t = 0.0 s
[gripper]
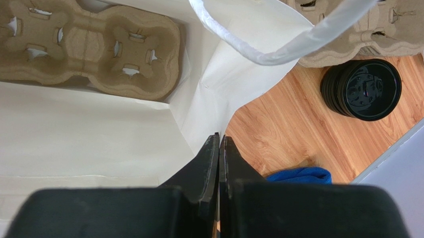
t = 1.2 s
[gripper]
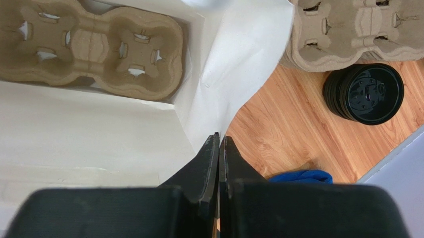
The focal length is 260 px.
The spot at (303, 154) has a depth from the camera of 0.45 metres.
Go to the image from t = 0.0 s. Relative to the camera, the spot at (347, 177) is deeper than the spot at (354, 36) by 0.18 metres.
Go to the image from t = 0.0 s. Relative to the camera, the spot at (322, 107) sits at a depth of 0.44 metres.
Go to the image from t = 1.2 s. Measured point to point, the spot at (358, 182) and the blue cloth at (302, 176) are 0.15 metres apart.
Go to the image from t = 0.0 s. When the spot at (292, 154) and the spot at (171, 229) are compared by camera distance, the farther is the spot at (292, 154).
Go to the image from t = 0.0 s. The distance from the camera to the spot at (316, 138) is 0.45 metres.
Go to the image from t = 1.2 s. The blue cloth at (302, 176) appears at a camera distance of 0.44 metres.
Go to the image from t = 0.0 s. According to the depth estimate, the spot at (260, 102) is 0.41 metres from the camera.
